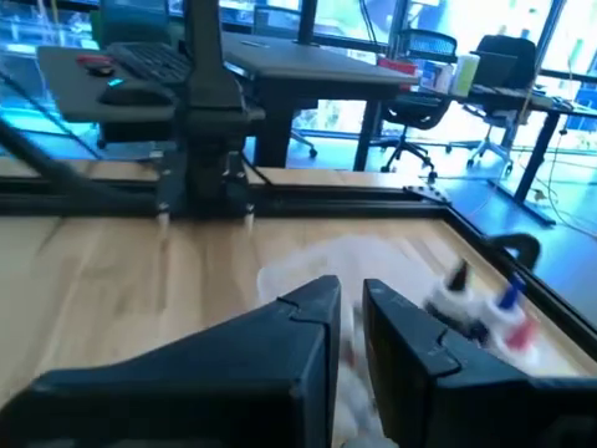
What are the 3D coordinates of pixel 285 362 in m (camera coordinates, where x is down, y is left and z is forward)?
(0.021, 0.002, 0.061)

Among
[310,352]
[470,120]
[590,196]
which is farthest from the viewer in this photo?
[470,120]

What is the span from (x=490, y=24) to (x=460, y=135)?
96.9 centimetres

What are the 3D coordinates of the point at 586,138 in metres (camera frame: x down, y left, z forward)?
(-0.957, -3.230, 4.334)

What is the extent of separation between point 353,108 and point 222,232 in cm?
328.0

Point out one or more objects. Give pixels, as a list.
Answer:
- bottles [489, 310]

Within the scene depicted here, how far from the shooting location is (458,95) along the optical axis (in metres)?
2.235

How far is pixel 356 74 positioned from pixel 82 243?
2.260ft

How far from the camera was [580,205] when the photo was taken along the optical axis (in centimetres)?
306.9

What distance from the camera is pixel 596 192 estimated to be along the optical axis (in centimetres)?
341.5

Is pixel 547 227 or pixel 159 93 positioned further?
pixel 547 227

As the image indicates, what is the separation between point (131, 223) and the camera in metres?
0.504

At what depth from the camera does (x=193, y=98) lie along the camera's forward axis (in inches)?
18.37

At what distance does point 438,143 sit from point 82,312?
378.2 centimetres

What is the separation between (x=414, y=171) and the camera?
3325mm

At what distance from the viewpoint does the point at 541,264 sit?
2.244 metres

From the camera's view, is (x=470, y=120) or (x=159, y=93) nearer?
(x=159, y=93)

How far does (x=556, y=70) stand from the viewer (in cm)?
391.0
